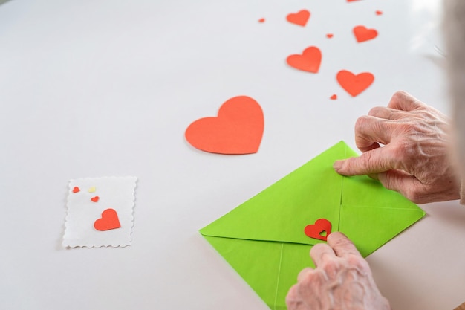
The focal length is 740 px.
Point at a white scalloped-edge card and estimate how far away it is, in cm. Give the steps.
Location: (99, 212)
Edge pixels: (71, 247), (130, 176)
Size in pixels = √((130 − 71)² + (247 − 176)²) = 92 px
Real size ≈ 9.2 cm
Distance from the camera = focal length × real size ÷ size in pixels = 740 × 9.2 ÷ 92 = 74.0 cm
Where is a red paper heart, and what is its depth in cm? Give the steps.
Location: (229, 128)
Edge pixels: (189, 142), (262, 117)
Size in pixels = √((262 − 189)² + (142 − 117)²) = 77 px
Real size ≈ 8.3 cm
Distance from the camera = focal length × real size ÷ size in pixels = 740 × 8.3 ÷ 77 = 79.8 cm
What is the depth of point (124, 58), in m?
0.87
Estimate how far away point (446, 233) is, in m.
0.70
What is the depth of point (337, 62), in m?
0.83
